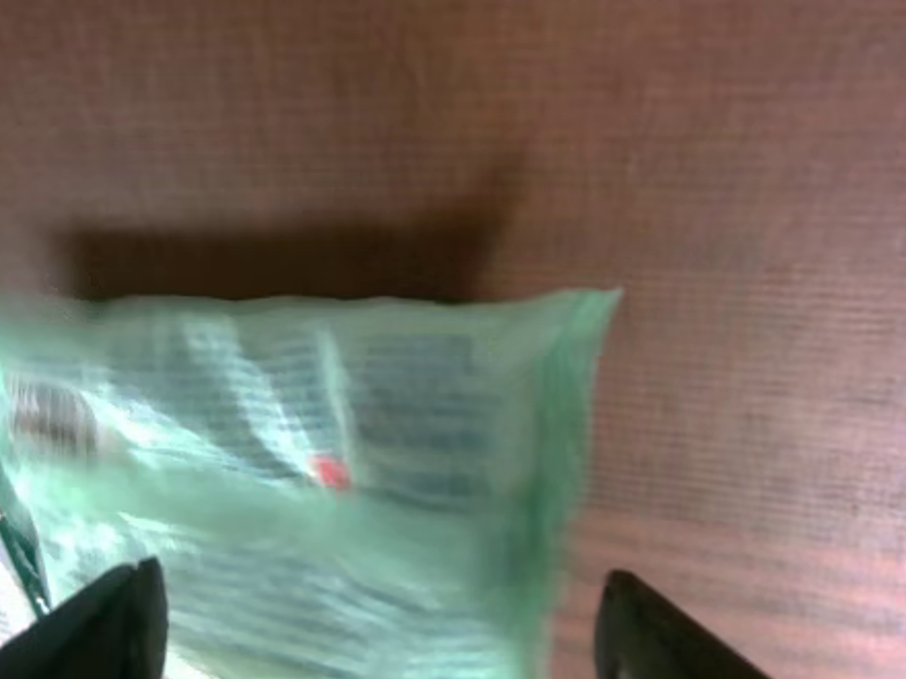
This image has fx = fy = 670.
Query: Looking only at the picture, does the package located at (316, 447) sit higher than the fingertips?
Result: Yes.
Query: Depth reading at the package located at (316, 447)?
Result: It's 12.0 cm away.
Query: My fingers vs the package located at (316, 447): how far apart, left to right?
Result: It comes to 0.8 cm left.
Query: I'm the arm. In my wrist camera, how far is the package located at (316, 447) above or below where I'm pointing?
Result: Estimate: 0.7 cm up.
